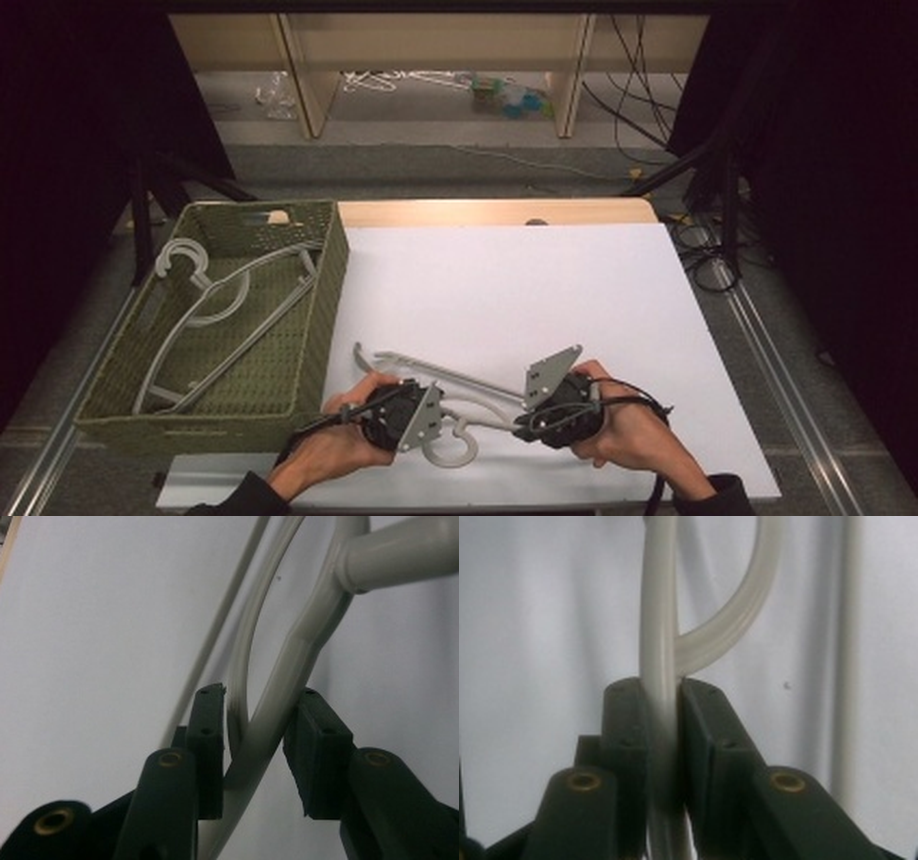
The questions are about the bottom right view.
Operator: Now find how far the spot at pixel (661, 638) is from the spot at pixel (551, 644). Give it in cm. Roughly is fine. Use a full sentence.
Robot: The estimated distance from the spot at pixel (661, 638) to the spot at pixel (551, 644) is 10 centimeters.
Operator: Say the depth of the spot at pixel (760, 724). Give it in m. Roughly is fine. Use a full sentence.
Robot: Relative to the camera, the spot at pixel (760, 724) sits at a depth of 0.18 meters.
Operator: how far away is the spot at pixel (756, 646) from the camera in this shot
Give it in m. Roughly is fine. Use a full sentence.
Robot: The depth of the spot at pixel (756, 646) is 0.18 meters.
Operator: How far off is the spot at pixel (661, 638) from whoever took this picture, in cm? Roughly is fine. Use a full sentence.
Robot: The distance from the camera to the spot at pixel (661, 638) is 9 centimeters.
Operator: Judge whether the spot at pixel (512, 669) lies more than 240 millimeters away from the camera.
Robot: no
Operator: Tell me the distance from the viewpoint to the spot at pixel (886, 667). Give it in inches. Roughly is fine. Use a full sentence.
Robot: The distance from the camera to the spot at pixel (886, 667) is 7 inches.
